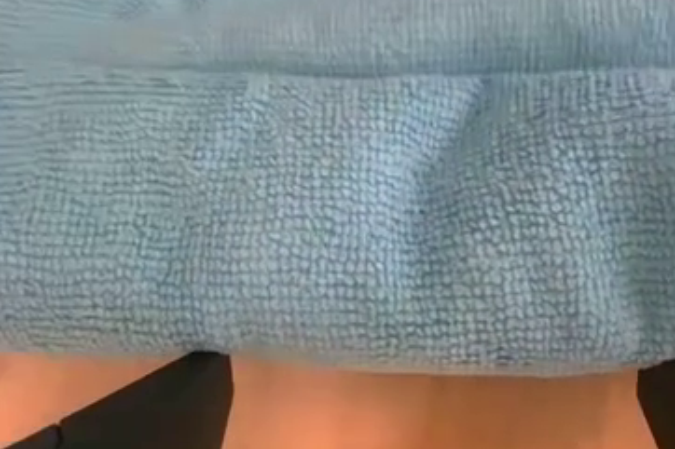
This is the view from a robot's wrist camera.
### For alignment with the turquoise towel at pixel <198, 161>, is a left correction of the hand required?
Yes.

